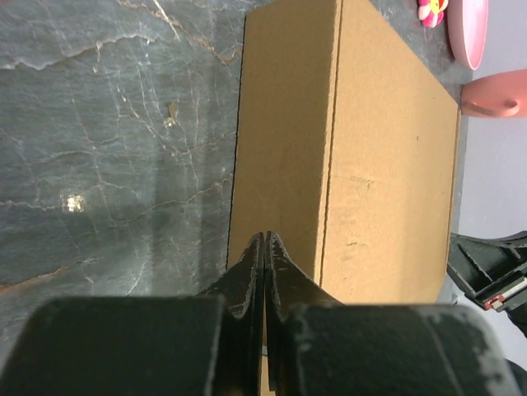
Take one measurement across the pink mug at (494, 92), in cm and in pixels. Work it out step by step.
True size ≈ 7.8 cm
Endpoints: (494, 74), (494, 117)
Size in the image = 117 - 74 = 43 px
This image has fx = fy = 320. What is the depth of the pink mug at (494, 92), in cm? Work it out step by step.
Distance = focal length * true size / size in the image = 320 * 7.8 / 43 = 58.0 cm
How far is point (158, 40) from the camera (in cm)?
14.5
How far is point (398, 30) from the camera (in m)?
0.353
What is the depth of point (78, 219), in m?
0.127
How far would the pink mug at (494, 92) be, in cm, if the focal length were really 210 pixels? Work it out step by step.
Distance = focal length * true size / size in the image = 210 * 7.8 / 43 = 38.1 cm
